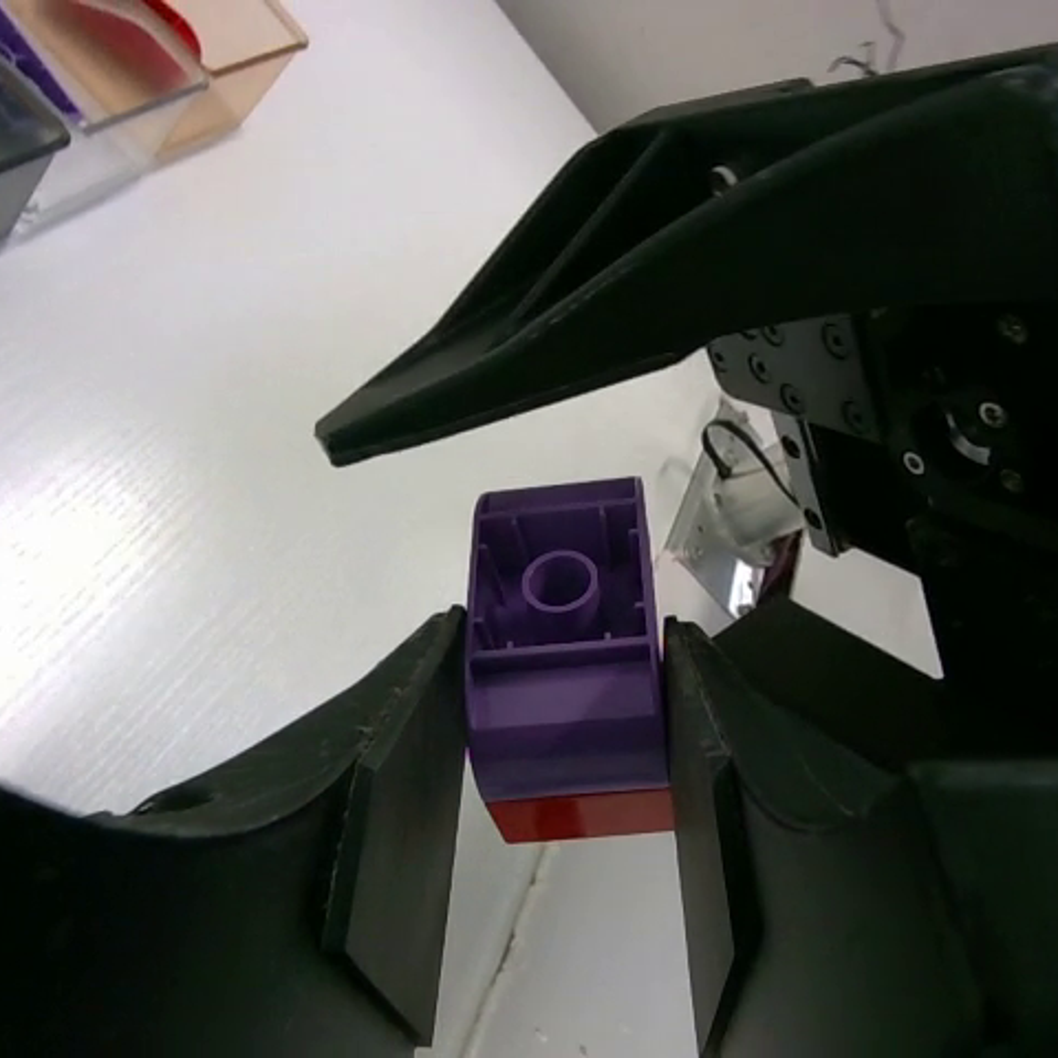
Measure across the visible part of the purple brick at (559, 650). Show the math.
Actual span ~ 5.6 cm
Endpoints: (546, 487), (572, 795)
Apparent span = sqrt((572 - 546)**2 + (795 - 487)**2) = 309 px
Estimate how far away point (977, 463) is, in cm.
15.4
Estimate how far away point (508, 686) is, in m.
0.138
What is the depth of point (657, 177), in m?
0.144
